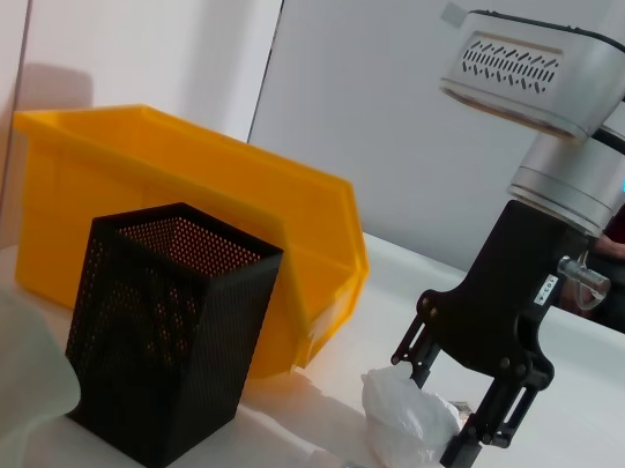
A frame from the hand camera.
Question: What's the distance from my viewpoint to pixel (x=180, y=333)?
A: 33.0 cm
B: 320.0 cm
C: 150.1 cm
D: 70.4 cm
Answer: A: 33.0 cm

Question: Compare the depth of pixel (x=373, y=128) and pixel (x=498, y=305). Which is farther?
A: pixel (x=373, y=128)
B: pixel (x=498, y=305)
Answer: A: pixel (x=373, y=128)

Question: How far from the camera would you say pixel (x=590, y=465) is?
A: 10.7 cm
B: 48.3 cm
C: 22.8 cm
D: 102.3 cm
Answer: B: 48.3 cm

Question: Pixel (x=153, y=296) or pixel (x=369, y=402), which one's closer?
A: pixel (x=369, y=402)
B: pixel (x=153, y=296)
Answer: B: pixel (x=153, y=296)

